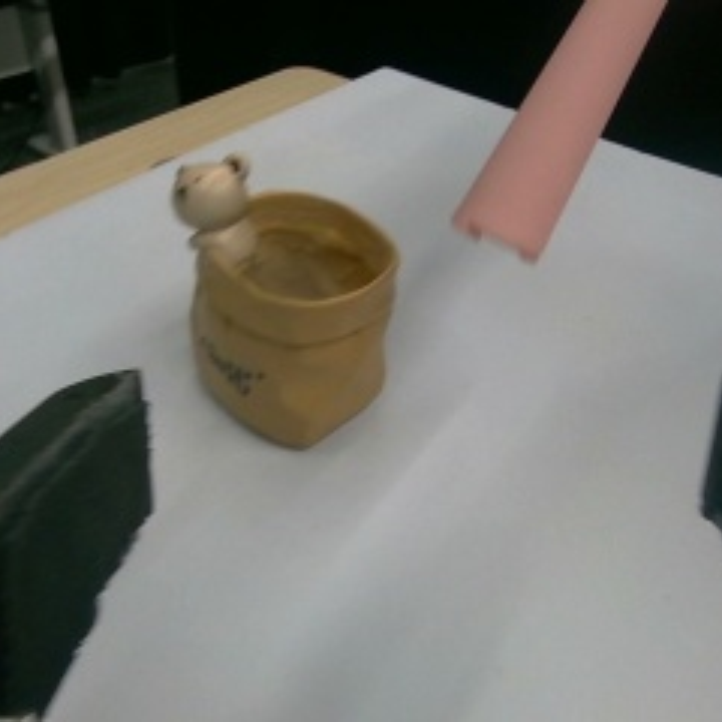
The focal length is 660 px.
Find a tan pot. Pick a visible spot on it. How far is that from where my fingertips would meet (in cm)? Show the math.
Where the fingertips would meet: pixel (425, 404), depth ≈ 11.4 cm
Tan pot: pixel (293, 311), depth ≈ 22.1 cm
Forward = object depth − fingertip depth = 22.1 − 11.4 = 10.7 cm
Right of the fingertips ≈ -3.6 cm
Down from the fingertips ≈ -2.4 cm
Distance = √(forward² + right² + down²) = √(10.7² + (-3.6)² + (-2.4)²) = 11.5 cm
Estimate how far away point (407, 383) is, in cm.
30.9
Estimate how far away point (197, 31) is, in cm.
150.6
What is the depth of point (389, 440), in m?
0.28
